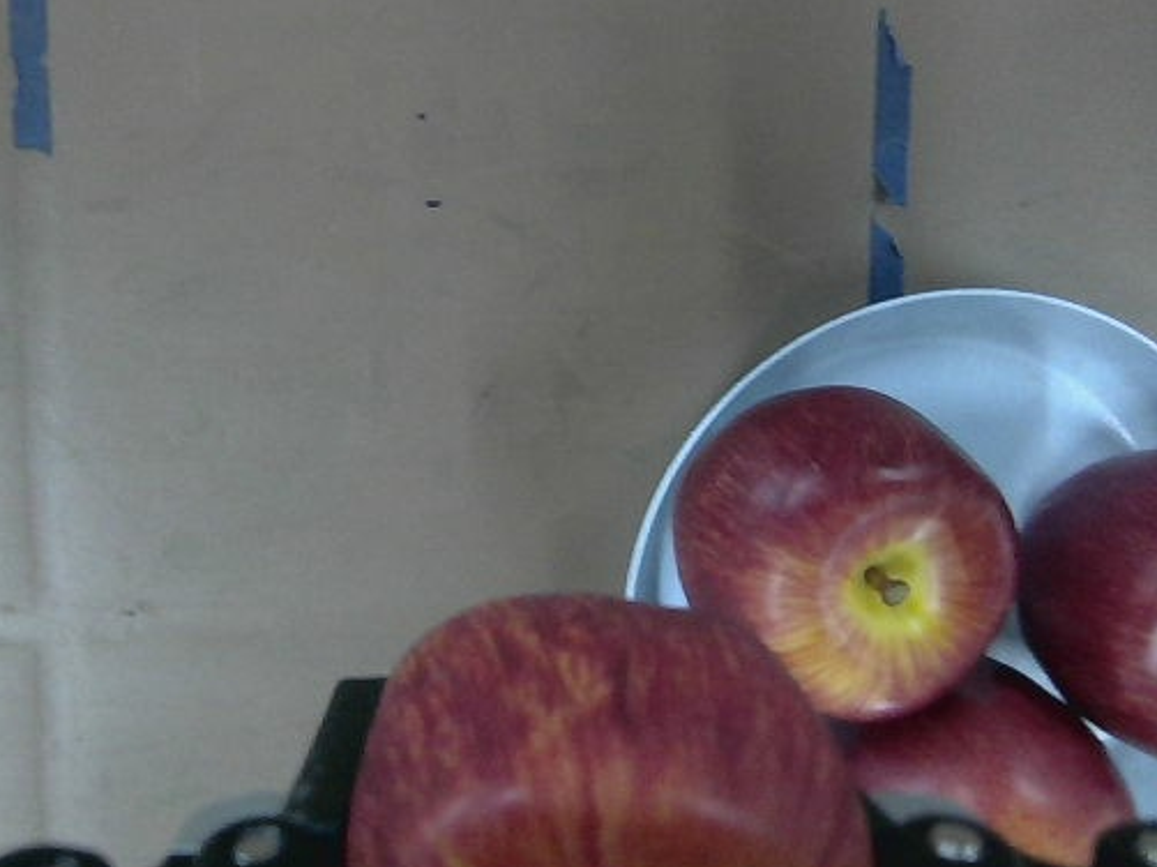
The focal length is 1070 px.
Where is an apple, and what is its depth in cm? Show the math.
Position in the image: (570, 745)
Edge pixels: (365, 748), (837, 748)
Apparent size = 837 - 365 = 472 px
Actual size ≈ 5.5 cm
Distance = focal length × actual size / apparent size = 1070 × 5.5 / 472 = 12.5 cm
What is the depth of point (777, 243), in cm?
29.7
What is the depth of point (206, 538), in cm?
30.1
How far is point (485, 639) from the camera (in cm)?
13.4
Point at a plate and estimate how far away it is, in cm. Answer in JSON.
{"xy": [1047, 388], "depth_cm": 29.7}
